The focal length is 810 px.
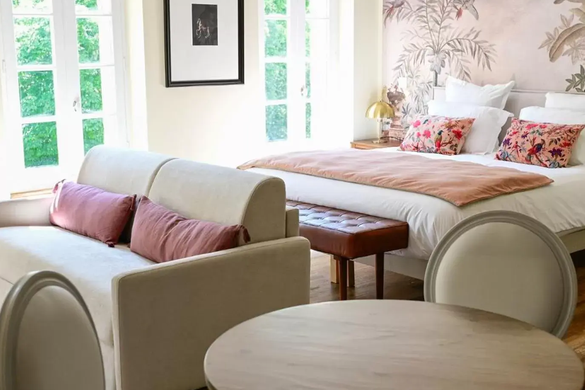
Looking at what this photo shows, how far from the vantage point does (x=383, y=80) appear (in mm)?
7117

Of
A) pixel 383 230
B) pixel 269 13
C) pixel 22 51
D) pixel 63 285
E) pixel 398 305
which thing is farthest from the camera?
pixel 269 13

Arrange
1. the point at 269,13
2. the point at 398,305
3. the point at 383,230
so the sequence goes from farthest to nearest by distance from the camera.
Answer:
the point at 269,13 → the point at 383,230 → the point at 398,305

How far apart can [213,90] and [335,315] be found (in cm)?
418

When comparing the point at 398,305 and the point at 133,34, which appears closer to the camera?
the point at 398,305

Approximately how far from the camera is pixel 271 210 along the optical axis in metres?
3.42

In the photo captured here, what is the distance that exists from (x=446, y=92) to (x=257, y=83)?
146 cm

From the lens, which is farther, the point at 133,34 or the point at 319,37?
the point at 319,37

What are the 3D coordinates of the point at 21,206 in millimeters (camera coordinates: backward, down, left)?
(-4303, 62, 1439)

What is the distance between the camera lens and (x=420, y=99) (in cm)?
675

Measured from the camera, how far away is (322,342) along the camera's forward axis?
1.86 m

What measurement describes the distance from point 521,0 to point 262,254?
353 cm

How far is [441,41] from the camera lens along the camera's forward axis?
21.4 ft

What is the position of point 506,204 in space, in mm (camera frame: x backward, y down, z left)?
(-4274, 51, -1126)

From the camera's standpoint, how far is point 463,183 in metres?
4.34

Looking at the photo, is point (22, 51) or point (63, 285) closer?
point (63, 285)

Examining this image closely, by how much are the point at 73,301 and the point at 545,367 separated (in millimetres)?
1015

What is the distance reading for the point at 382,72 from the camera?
7107mm

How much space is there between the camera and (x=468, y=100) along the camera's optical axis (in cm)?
603

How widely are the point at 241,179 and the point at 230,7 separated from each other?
9.53 feet

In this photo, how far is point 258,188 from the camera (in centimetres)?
335

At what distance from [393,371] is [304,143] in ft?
17.5

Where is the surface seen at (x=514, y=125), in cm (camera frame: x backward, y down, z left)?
(-542, -46, -148)
